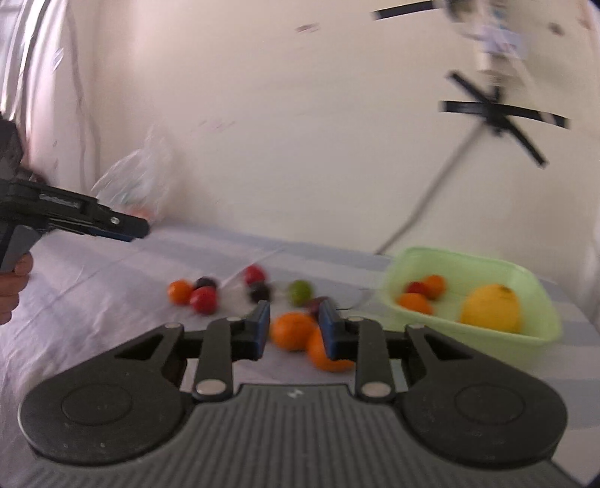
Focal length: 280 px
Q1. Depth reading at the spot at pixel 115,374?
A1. 5.3 cm

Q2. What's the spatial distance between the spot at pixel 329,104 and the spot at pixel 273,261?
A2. 26.4 cm

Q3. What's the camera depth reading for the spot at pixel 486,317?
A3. 18.4 cm

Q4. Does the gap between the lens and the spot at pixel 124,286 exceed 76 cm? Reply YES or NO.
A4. NO

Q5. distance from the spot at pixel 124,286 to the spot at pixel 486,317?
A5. 40.7 cm

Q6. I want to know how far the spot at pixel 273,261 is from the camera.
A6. 41.1 cm

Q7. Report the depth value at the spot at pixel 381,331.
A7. 8.8 cm

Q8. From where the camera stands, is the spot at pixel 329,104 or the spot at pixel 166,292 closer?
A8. the spot at pixel 166,292

